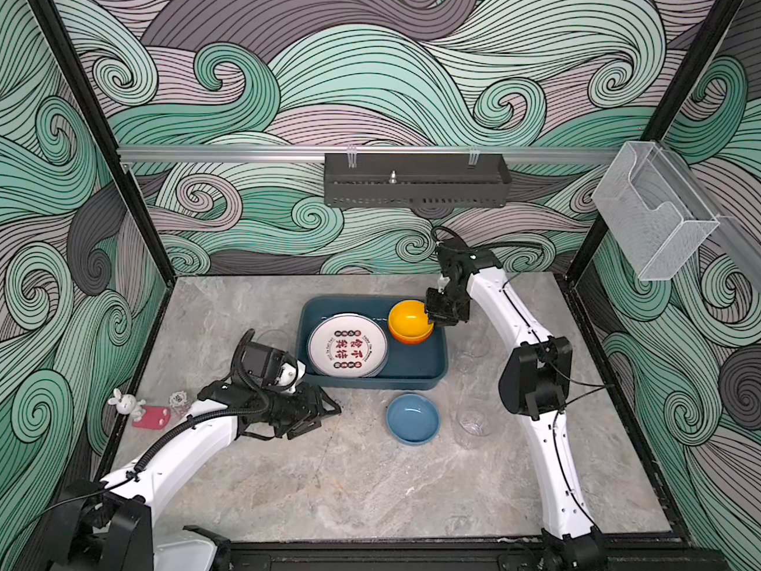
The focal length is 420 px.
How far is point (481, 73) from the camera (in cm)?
86.9
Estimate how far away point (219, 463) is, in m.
0.89
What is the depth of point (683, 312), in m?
0.88
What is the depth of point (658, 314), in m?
0.95
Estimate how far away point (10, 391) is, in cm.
70.5
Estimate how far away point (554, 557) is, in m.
0.66
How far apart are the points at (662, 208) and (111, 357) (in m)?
1.21
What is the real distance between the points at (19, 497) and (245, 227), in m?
0.76
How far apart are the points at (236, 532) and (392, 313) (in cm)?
59.0
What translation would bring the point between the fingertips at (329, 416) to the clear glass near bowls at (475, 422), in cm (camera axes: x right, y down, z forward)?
31.5, 3.9, 10.6
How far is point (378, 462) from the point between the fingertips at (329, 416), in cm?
16.4
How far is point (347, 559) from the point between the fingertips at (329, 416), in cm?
25.7
